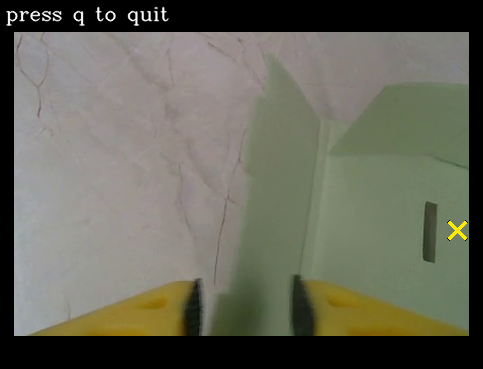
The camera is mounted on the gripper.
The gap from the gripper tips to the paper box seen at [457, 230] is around 9.5 cm.
